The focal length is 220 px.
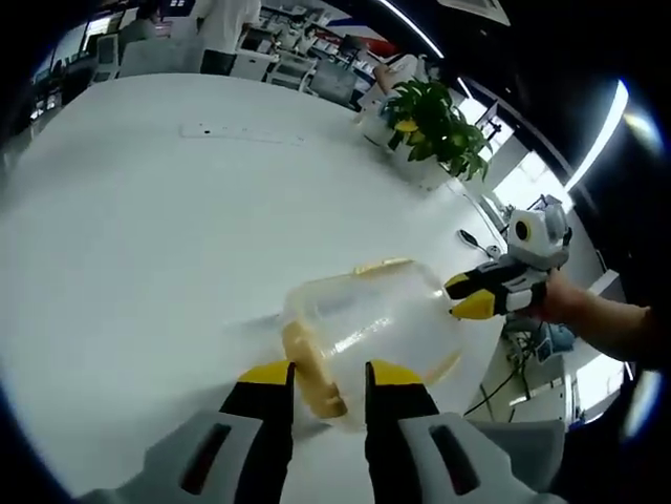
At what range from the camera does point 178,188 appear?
0.706ft

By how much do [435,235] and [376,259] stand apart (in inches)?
10.53

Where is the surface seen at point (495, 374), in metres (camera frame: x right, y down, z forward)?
(1.769, 1.240, 1.680)

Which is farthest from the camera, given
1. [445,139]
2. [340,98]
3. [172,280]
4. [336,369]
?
[340,98]

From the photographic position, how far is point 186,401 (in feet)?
0.369

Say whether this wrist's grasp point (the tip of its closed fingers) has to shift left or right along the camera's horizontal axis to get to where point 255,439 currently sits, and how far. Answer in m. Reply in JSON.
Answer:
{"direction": "left", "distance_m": 0.019}

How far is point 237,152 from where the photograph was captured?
12.21 inches

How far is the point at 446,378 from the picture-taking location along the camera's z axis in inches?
9.92

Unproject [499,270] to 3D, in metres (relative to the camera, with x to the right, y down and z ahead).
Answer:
(0.215, 0.014, 0.226)

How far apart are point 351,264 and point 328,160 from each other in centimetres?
27.2

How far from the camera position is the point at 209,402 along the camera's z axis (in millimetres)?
122

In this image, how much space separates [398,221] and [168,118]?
523mm

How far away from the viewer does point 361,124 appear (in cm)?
76.0

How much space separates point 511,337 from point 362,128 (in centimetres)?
320.0

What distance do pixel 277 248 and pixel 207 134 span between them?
0.267 metres

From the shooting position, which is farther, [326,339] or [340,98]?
[340,98]

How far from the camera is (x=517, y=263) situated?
21.6cm

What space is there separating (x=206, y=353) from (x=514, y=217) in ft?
1.171

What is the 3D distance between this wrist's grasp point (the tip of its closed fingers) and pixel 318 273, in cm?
13.2

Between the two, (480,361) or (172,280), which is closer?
(172,280)

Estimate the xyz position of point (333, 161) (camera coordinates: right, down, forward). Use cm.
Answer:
(0.4, -21.5, 45.4)

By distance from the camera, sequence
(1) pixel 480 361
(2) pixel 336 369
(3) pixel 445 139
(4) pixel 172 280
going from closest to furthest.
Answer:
(2) pixel 336 369 → (4) pixel 172 280 → (1) pixel 480 361 → (3) pixel 445 139

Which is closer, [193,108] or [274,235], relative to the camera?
[274,235]

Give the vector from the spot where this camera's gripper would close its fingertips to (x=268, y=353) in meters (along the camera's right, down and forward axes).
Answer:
(-0.051, 0.029, 0.048)

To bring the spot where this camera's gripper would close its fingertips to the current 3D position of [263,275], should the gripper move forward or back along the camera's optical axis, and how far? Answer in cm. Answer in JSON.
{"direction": "forward", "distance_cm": 9.0}

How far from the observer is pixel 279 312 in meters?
0.200

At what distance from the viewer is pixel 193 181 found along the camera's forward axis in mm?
232
